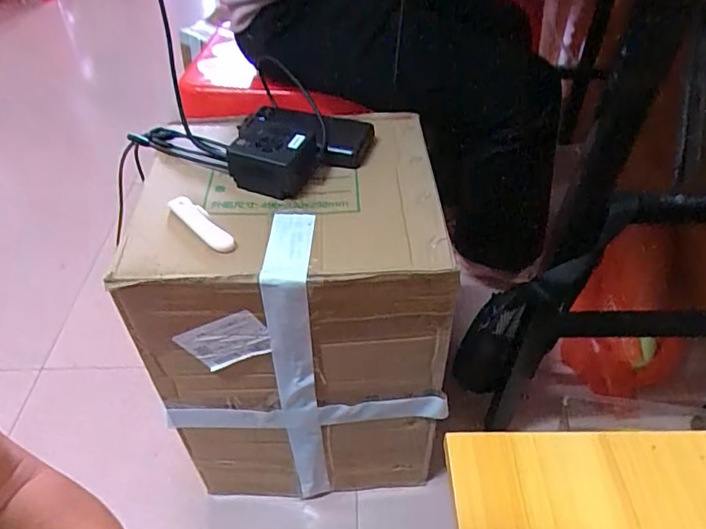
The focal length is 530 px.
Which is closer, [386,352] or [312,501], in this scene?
[386,352]

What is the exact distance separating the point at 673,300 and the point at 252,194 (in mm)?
522

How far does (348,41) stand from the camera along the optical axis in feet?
1.507

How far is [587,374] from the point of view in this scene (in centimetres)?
99.5

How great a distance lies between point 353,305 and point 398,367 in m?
0.131

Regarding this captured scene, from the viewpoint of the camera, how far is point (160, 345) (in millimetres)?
552

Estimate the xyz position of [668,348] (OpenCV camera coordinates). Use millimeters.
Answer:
(545, 145, 920)

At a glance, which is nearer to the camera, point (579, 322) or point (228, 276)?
point (228, 276)

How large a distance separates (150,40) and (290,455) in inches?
33.00

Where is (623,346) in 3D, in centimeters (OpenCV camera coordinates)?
(48.7, 14.8, 96.0)

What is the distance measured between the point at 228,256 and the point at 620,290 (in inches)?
18.55

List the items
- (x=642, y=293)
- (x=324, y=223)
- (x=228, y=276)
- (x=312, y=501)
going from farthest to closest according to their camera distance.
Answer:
(x=312, y=501)
(x=642, y=293)
(x=324, y=223)
(x=228, y=276)

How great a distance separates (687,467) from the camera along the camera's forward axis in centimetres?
34.0

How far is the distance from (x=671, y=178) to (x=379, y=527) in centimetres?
62.8

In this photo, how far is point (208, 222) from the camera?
523 millimetres

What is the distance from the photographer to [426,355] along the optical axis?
602 millimetres

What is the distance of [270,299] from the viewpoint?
50.4cm

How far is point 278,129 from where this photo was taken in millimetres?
570

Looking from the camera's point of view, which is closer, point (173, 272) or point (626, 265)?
point (173, 272)

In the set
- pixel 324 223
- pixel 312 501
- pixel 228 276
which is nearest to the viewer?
pixel 228 276

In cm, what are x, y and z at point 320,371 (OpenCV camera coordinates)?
(-3.7, 12.2, 60.5)

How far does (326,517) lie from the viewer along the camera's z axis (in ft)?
2.711

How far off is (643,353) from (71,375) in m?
1.038
